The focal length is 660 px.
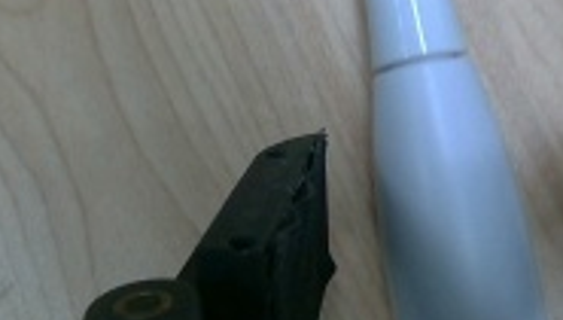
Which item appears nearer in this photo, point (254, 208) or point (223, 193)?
point (254, 208)

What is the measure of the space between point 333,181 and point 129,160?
0.119 feet

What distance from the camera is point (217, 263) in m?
0.070

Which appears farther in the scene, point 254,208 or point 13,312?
point 13,312

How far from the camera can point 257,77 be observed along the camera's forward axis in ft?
0.401

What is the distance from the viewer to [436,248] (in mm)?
106

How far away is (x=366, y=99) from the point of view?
120 mm

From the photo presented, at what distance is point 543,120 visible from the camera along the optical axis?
0.378ft

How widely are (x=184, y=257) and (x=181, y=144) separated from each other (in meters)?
0.020

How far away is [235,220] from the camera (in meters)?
0.076

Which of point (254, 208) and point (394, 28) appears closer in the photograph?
point (254, 208)

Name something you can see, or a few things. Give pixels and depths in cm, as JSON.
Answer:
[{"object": "white toothbrush", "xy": [445, 236], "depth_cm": 10.6}]

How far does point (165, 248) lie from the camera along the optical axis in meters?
0.125

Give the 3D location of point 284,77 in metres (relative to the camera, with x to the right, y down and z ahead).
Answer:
(0.001, -0.015, 0.122)

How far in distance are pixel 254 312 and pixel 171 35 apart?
6.7cm

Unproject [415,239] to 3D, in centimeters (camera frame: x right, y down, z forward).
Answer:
(2.2, 1.3, 10.8)

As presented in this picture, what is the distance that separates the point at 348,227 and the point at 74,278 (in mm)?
49

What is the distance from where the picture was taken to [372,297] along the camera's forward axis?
0.395 ft
